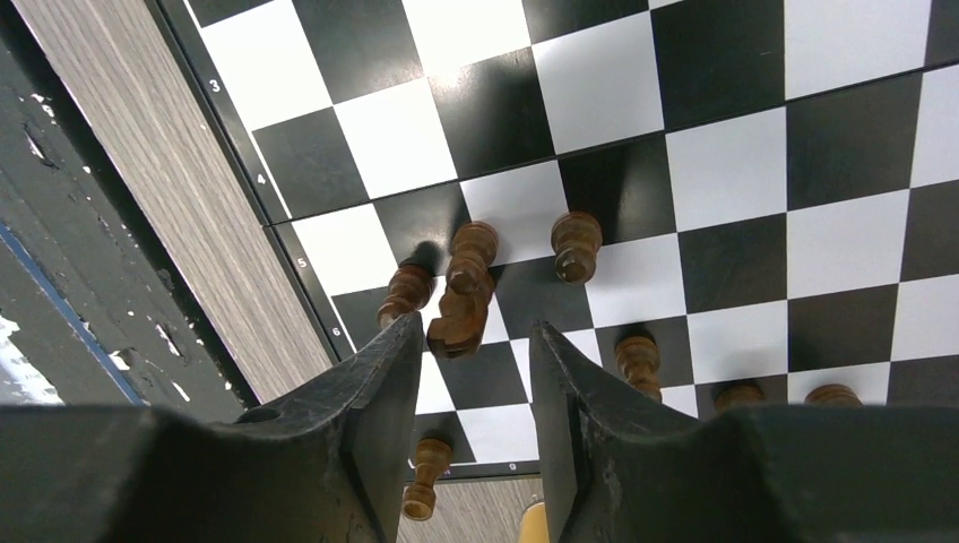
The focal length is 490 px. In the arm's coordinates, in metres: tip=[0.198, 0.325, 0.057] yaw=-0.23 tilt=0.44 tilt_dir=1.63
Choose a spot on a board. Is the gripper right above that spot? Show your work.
Board: pixel (741, 125)
Going straight down, the gripper lands at: (472, 328)
Offset right in the picture ≈ 0.073 m
Offset up in the picture ≈ 0.059 m
Picture right, in the arm's axes = (cos(yaw), sin(yaw)) = (cos(-0.23), sin(-0.23)) = (0.974, -0.228)
Picture up, in the arm's axes = (-sin(yaw), cos(yaw)) = (0.228, 0.974)
Move = offset right × picture right + offset up × picture up = 0.073 × (0.974, -0.228) + 0.059 × (0.228, 0.974) = (0.085, 0.041) m
New position = tip + move = (0.198, 0.325) + (0.085, 0.041) = (0.283, 0.366) m
Distance to move = √(0.085² + 0.041²) = 0.094 m
Lined up (within 0.02 m)? 0.094 ≥ 0.02, so no
